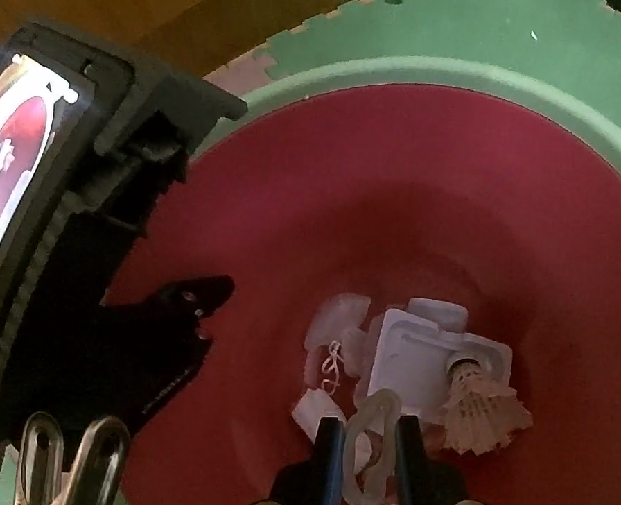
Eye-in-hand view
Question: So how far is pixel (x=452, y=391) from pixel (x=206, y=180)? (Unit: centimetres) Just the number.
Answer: 19.6

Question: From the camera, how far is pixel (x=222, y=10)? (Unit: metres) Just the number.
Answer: 0.454

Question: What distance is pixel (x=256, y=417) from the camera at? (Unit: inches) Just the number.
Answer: 11.1

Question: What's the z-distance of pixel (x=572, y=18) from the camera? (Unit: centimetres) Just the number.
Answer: 48.8

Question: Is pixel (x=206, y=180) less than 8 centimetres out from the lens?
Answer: no

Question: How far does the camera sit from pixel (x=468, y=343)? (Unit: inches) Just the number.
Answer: 10.4

